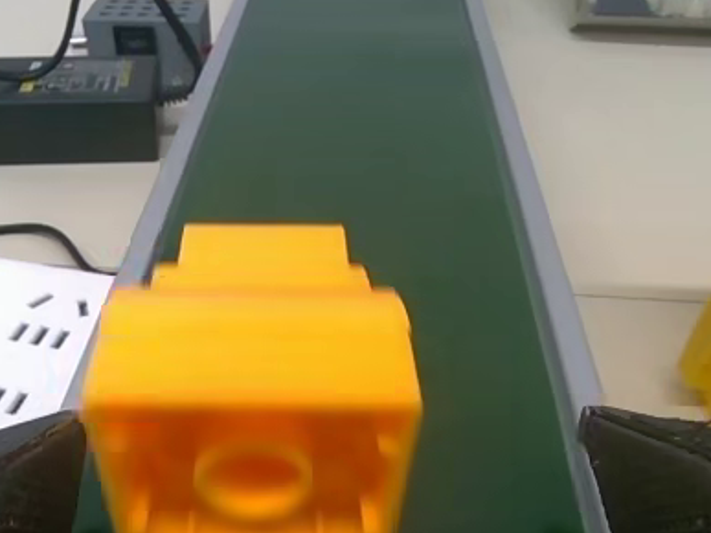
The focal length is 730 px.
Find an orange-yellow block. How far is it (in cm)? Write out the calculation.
Location: (250, 399)
Edge pixels: (83, 399), (419, 402)
Span in pixels = √((419 - 83)² + (402 - 399)²) = 336 px
Actual span ≈ 3.7 cm
Depth = focal length × actual span / span in pixels = 730 × 3.7 / 336 = 8.0 cm
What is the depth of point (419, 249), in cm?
15.9
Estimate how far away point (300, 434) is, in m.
0.09
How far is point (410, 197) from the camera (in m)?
0.17
